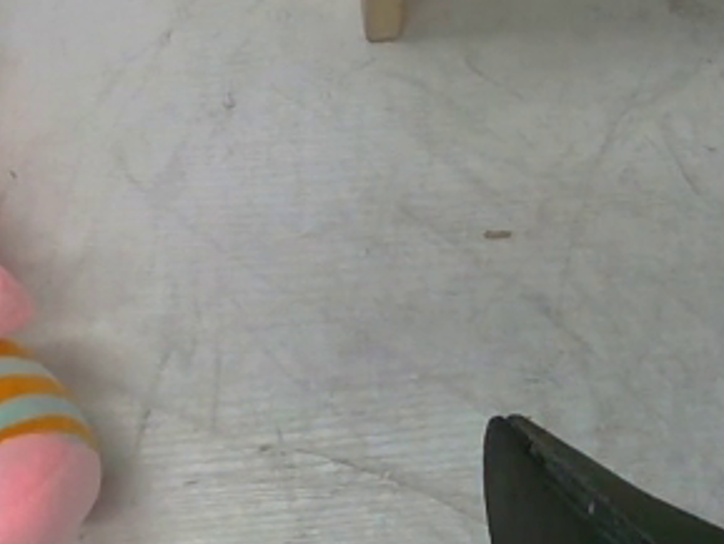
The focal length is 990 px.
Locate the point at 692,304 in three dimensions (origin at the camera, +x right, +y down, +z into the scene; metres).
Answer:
(0.124, 0.013, 0.384)

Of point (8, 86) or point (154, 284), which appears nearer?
point (154, 284)

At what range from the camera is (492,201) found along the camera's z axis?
39.9cm

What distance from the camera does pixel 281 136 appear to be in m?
0.410

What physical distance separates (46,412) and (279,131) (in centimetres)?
16.1

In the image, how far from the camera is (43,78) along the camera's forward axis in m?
0.420

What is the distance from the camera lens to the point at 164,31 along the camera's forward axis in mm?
427

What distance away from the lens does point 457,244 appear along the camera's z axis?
39.3 centimetres

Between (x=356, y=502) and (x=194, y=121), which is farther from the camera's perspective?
(x=194, y=121)

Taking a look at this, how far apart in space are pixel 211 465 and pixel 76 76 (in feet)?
0.589

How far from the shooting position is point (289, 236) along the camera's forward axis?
395 millimetres

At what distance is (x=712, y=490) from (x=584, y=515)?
28.1 cm

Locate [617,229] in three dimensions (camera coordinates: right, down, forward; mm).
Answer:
(98, -16, 394)

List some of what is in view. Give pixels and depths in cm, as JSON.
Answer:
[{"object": "desk", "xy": [597, 209], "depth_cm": 39.7}]

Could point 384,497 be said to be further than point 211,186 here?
No

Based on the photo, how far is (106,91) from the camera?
0.418m

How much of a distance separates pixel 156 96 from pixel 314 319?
0.395 ft

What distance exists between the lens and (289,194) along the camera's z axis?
401 mm
